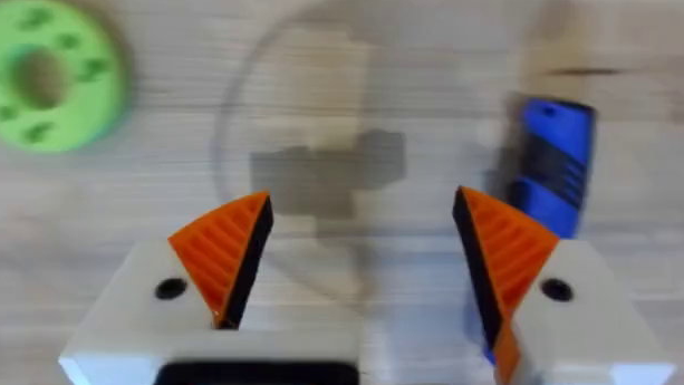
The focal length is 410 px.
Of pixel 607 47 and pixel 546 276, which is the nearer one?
pixel 546 276

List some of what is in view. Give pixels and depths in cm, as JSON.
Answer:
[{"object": "blue electric screwdriver", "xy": [551, 157], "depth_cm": 25.4}]

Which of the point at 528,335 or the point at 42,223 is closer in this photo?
the point at 528,335

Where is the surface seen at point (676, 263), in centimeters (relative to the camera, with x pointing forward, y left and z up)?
(32.1, -26.8, -5.7)

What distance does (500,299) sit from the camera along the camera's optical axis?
103 millimetres

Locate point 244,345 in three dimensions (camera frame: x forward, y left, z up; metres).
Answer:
(0.121, 0.028, -0.045)

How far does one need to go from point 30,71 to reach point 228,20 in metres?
0.124

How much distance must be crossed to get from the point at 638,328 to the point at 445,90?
0.683ft

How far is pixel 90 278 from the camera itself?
30.2cm

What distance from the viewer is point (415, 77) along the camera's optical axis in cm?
27.0

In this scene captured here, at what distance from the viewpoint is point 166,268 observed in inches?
6.27

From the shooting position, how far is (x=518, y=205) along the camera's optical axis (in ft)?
0.888

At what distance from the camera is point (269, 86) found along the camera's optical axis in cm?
26.8

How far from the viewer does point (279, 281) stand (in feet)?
1.015

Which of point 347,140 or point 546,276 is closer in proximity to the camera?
point 546,276

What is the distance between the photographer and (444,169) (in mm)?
289

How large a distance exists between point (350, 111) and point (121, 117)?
15.1 cm
